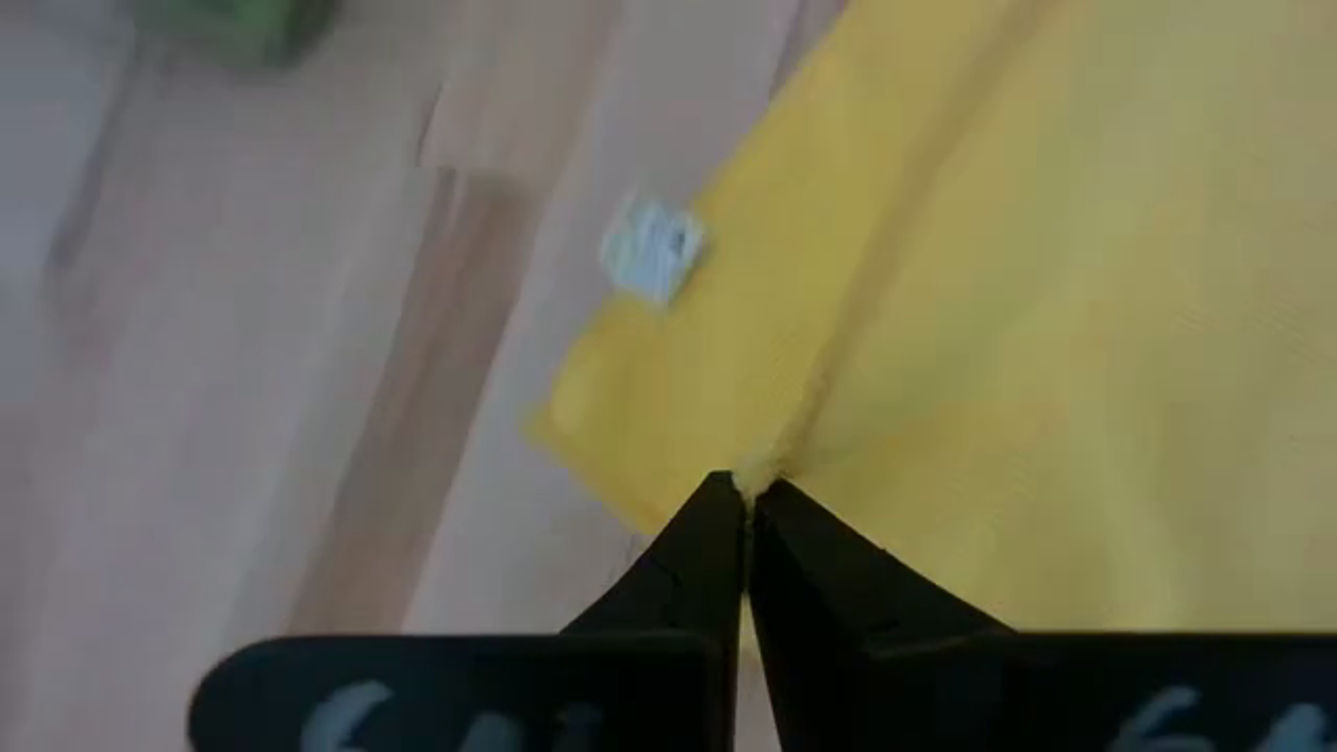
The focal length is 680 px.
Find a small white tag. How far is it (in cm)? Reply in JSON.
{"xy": [652, 239], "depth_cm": 16.1}
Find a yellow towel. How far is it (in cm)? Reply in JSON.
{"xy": [995, 333], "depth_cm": 14.8}
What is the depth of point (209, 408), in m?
0.169
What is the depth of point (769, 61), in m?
0.164
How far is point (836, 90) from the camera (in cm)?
16.1
